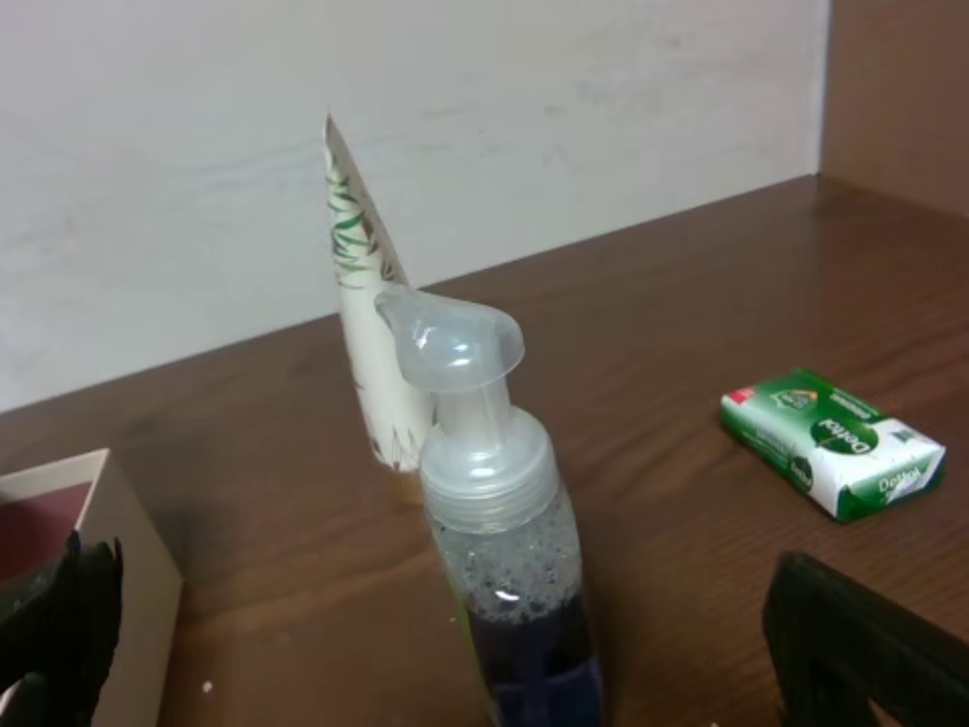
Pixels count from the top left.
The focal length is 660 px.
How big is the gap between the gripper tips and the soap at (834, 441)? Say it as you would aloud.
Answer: Twenty-eight centimetres
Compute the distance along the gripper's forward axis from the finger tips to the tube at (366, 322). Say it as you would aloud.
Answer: Twenty-three centimetres
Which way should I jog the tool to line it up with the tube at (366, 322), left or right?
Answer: Left
